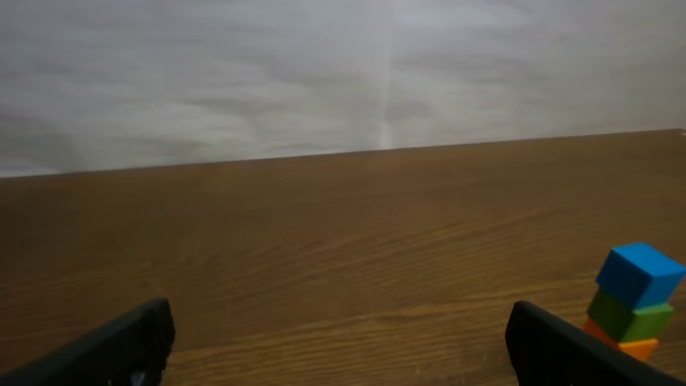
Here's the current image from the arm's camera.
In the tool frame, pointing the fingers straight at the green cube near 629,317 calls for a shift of 177 millimetres to the right and 90 millimetres down.
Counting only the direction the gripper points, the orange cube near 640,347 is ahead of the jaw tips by 96 millimetres.
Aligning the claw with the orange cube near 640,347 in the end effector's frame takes 190 millimetres to the right and 113 millimetres down.
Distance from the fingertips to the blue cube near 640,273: 212 millimetres.
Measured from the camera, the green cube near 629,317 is 214 millimetres away.
